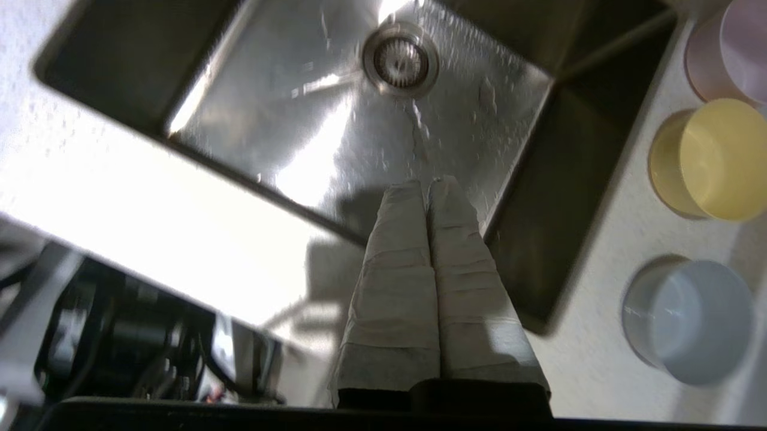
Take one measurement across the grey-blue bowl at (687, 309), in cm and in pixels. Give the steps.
Real size ≈ 11.9 cm
Edge pixels: (673, 377), (699, 259)
Apparent size = √((699 − 673)² + (377 − 259)²) = 121 px
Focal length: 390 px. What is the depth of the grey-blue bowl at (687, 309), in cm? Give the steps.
Distance from the camera = focal length × real size ÷ apparent size = 390 × 11.9 ÷ 121 = 38.4 cm
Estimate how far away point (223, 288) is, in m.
0.319
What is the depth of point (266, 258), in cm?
32.7
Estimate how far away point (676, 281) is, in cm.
40.1
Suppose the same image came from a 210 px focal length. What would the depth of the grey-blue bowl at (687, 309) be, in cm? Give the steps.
Distance from the camera = focal length × real size ÷ apparent size = 210 × 11.9 ÷ 121 = 20.7 cm
